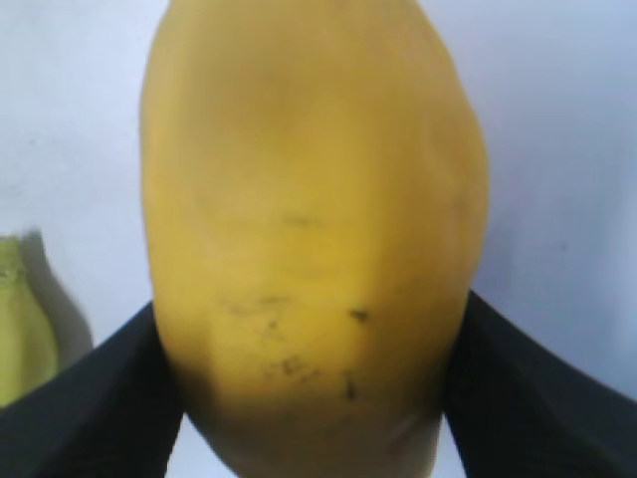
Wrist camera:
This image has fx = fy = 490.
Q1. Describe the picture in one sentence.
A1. A blurry close-up shows a large yellow, fruit-like object with dark spots between two black gripper fingers, above a pale surface with part of a yellow-green object at the left edge.

Q2. Checking: how far is the point at column 314, row 228 from point column 16, row 355?
A2. roughly 0.088m

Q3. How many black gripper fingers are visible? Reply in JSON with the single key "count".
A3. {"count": 2}

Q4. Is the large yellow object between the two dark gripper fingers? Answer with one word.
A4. Yes

Q5. what is distance of the point at column 314, row 228 to the camera
A5. roughly 0.069m

